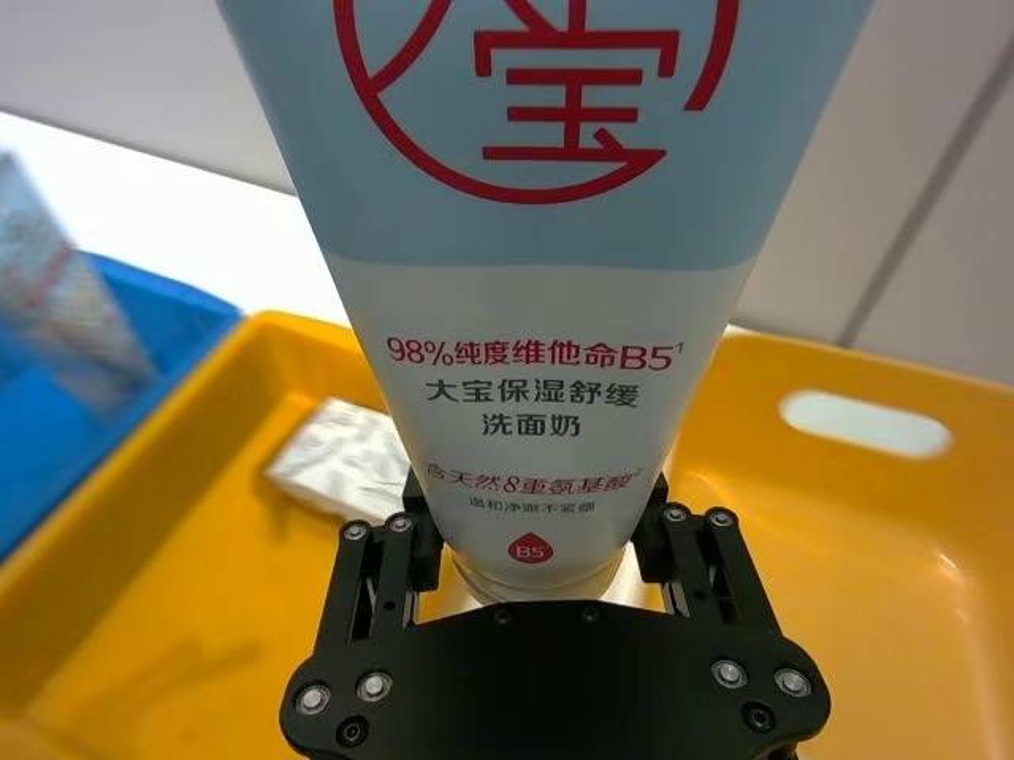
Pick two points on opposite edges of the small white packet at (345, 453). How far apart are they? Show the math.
Real size: about 6.4 cm
Opposite edges: (326, 511), (361, 408)
Apparent size = sqrt((361 - 326)^2 + (511 - 408)^2) = 109 px
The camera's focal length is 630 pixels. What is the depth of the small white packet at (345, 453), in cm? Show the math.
Distance from the camera = focal length * real size / apparent size = 630 * 6.4 / 109 = 37.0 cm
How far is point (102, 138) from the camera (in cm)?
62.6
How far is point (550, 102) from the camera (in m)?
0.066
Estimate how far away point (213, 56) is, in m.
0.502
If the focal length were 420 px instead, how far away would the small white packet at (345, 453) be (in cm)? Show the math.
Distance from the camera = focal length * real size / apparent size = 420 * 6.4 / 109 = 24.7 cm
